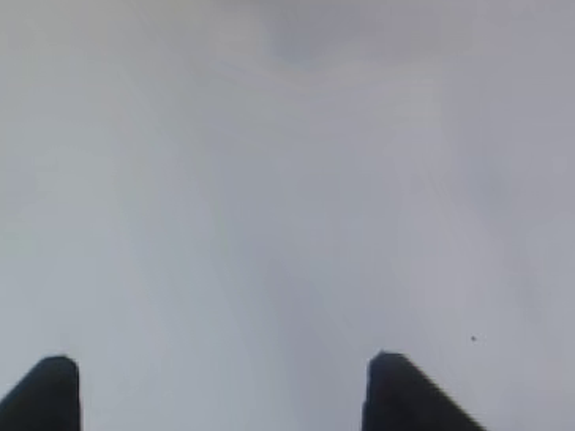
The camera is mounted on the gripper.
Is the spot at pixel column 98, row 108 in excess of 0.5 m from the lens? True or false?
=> False.
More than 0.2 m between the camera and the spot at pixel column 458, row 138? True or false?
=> True.
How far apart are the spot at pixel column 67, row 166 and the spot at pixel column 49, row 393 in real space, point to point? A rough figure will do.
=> About 0.25 m.
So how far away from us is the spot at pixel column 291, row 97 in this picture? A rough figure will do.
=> About 0.35 m.
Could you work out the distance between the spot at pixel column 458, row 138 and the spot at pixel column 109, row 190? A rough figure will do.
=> About 0.16 m.
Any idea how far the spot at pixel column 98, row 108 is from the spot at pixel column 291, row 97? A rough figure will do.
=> About 0.09 m.
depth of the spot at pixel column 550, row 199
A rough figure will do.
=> About 0.37 m.
